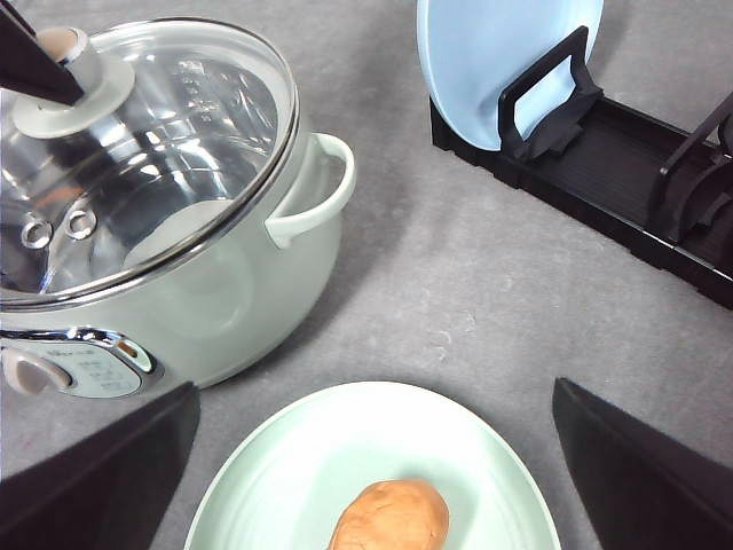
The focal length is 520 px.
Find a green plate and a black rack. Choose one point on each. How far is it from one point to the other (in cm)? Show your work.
Green plate: pixel (283, 487), depth ≈ 31.4 cm
Black rack: pixel (622, 182), depth ≈ 40.6 cm
Difference across the image ≈ 31.9 cm
Depth difference = 40.6 - 31.4 = 9.2 cm
Total distance = √(difference across the image² + depth difference²) = √(31.9² + 9.2²) = 33.2 cm
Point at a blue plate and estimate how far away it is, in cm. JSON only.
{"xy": [477, 45], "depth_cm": 39.3}
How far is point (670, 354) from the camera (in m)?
0.332
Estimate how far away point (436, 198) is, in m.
0.433
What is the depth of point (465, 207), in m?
0.423
